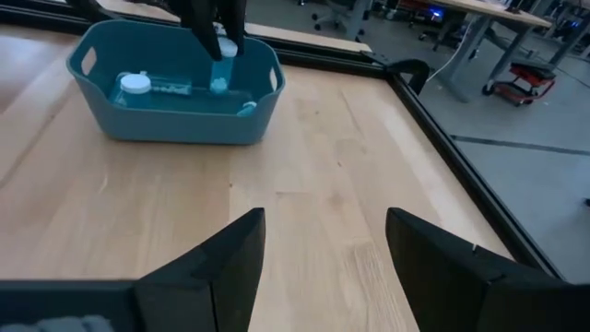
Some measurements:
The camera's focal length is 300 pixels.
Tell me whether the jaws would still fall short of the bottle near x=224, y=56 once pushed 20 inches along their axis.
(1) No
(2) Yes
(1) No
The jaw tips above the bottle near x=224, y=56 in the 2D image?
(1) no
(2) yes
(1) no
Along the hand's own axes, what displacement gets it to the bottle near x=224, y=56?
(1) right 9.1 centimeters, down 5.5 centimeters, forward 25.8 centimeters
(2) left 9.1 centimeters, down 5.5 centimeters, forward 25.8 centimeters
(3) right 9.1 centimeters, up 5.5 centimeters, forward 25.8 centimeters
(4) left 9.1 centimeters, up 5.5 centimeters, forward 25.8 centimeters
(4) left 9.1 centimeters, up 5.5 centimeters, forward 25.8 centimeters
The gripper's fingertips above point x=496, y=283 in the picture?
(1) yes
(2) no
(1) yes
